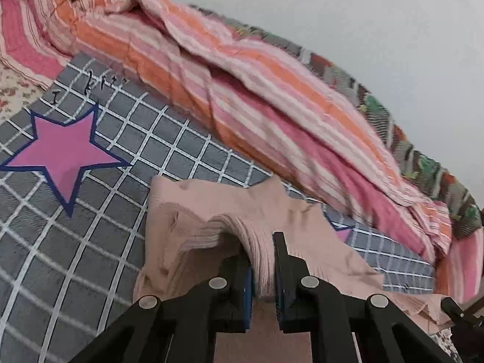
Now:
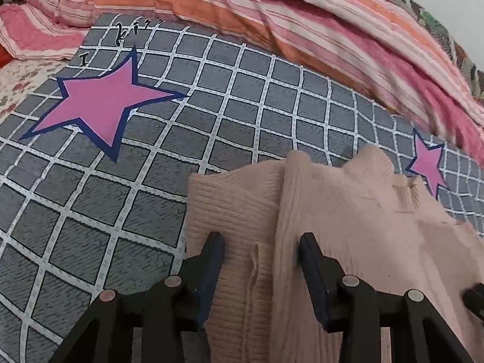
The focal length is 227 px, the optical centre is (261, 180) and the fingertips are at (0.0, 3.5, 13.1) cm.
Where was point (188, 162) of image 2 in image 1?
[123, 228]
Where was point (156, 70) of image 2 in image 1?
[111, 132]
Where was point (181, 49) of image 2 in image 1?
[134, 117]
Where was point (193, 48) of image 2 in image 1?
[144, 119]
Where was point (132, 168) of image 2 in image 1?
[82, 226]
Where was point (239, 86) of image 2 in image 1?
[173, 164]
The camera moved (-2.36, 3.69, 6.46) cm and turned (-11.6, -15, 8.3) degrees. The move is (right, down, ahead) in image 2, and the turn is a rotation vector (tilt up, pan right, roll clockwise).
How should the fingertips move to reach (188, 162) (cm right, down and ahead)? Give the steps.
Match in image 1: (123, 228)
Lens distortion: too large to triangulate
Depth by eye ≈ 17.3 cm
Right of the camera ≈ -5.8 cm
Down from the camera ≈ -1.5 cm
From the fingertips = (right, down, depth) - fingertips = (-5.8, -1.5, 17.3) - (0.0, 3.5, 13.1) = (-5.8, -5.0, 4.2) cm
Between the fingers? no
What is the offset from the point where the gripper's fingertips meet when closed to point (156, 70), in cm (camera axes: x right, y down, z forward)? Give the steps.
Match in image 1: (111, 132)
Lens distortion: too large to triangulate
Depth by eye ≈ 24.0 cm
Right of the camera ≈ -13.3 cm
Down from the camera ≈ -14.0 cm
From the fingertips = (right, down, depth) - fingertips = (-13.3, -14.0, 24.0) - (0.0, 3.5, 13.1) = (-13.3, -17.5, 10.9) cm
Between the fingers? no
